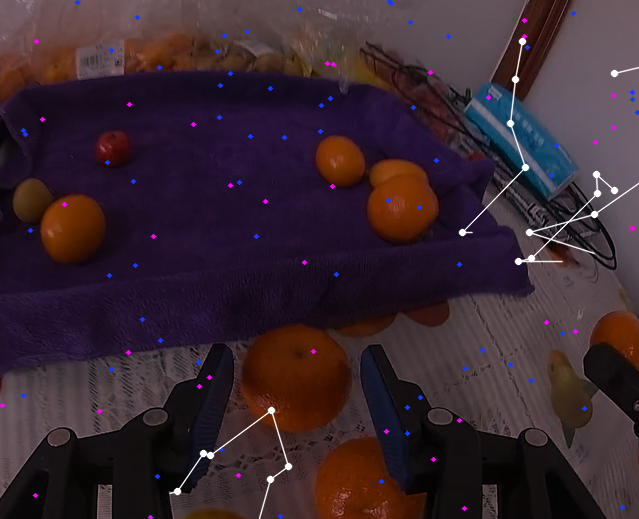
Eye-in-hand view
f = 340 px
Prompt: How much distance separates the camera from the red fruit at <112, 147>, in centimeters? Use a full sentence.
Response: From the viewpoint of this photo, the red fruit at <112, 147> is 17.1 centimeters away.

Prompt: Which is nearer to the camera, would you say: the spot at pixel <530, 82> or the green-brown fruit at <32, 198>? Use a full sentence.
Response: Between the spot at pixel <530, 82> and the green-brown fruit at <32, 198>, the one more in the foreground is the green-brown fruit at <32, 198>.

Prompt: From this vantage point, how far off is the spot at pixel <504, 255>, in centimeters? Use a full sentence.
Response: The distance between the lens and the spot at pixel <504, 255> is 19.7 centimeters.

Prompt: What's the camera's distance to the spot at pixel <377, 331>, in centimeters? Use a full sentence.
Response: Along the camera's viewing axis, the spot at pixel <377, 331> is 17.0 centimeters out.

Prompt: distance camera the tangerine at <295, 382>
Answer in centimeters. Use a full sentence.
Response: The depth at the tangerine at <295, 382> is 10.9 centimeters.

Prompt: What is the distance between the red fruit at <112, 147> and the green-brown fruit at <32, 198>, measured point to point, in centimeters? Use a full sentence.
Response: Taking depth into account, the red fruit at <112, 147> and the green-brown fruit at <32, 198> are 6.2 centimeters apart.

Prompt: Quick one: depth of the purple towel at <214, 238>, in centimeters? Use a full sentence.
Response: The purple towel at <214, 238> has a depth from the camera of 17.0 centimeters.

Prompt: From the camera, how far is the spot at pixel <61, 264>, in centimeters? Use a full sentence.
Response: From where the picture was taken, the spot at pixel <61, 264> is about 13.0 centimeters away.

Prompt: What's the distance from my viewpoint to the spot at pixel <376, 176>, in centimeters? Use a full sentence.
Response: The camera sees the spot at pixel <376, 176> at a depth of 22.4 centimeters.

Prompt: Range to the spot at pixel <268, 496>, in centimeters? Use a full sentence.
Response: The distance between the lens and the spot at pixel <268, 496> is 10.5 centimeters.

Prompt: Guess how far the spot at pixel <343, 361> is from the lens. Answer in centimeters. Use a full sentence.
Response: In camera coordinates, the spot at pixel <343, 361> has a depth of 12.1 centimeters.

